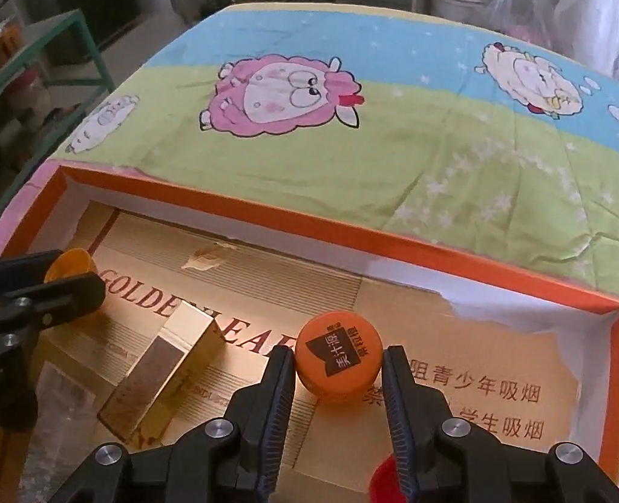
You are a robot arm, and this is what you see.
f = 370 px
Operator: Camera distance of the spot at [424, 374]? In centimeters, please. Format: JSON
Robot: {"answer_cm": 13.3}
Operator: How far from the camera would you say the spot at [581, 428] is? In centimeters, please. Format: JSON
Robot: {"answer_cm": 10.4}
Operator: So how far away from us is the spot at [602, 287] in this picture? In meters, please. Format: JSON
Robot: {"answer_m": 0.145}
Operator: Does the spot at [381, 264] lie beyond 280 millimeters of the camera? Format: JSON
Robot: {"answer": false}
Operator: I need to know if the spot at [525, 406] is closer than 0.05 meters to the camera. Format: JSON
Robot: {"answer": false}
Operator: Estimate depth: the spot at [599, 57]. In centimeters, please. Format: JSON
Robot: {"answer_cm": 73.9}
